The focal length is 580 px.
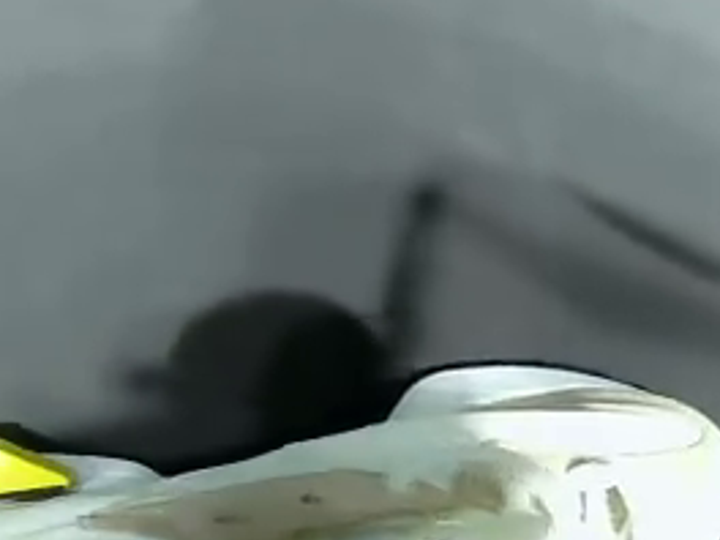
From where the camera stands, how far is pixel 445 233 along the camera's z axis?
210 mm

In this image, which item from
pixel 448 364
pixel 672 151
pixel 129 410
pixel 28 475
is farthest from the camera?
pixel 672 151

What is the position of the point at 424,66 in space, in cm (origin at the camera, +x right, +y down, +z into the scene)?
(2.3, -8.0, 21.5)

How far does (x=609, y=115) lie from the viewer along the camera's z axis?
0.229m

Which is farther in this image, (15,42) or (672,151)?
(672,151)

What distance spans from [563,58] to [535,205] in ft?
0.232

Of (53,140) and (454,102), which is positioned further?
(454,102)

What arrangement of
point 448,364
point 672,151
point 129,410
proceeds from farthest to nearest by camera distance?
point 672,151, point 448,364, point 129,410

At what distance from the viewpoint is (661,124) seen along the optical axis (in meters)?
0.235

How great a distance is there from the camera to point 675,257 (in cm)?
22.9

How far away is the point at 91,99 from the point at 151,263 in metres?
0.068

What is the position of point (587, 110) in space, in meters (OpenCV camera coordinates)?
(0.094, -0.071, 0.227)

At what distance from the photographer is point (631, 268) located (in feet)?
0.733

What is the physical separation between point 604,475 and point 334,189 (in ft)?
0.425

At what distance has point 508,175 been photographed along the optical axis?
0.217m

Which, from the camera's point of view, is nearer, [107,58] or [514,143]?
[107,58]

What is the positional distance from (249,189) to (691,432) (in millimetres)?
167

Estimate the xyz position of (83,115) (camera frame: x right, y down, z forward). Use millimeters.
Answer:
(-101, -60, 191)

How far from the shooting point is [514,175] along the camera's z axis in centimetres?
21.7

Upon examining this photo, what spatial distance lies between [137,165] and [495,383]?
0.148 meters

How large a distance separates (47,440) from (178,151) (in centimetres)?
11.0

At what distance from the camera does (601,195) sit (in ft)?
0.735

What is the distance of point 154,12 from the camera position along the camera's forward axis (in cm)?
19.9
